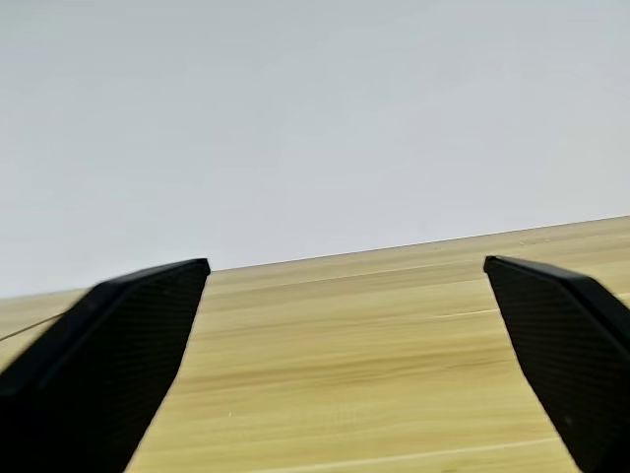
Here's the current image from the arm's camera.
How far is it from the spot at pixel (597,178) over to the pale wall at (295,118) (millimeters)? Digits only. 622
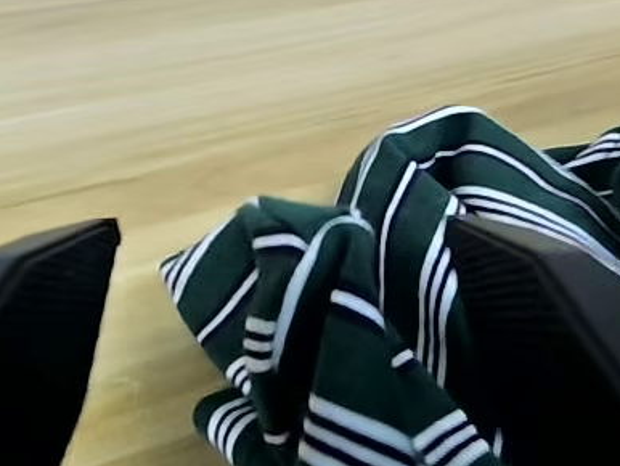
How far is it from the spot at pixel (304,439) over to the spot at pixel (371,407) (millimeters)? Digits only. 14
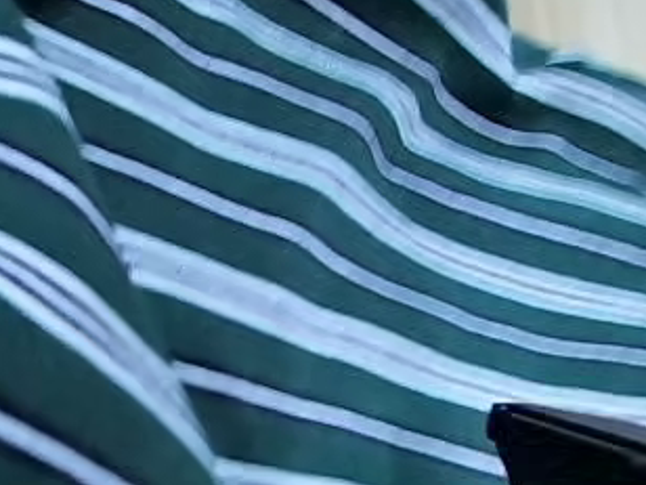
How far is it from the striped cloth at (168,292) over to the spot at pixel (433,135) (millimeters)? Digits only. 103
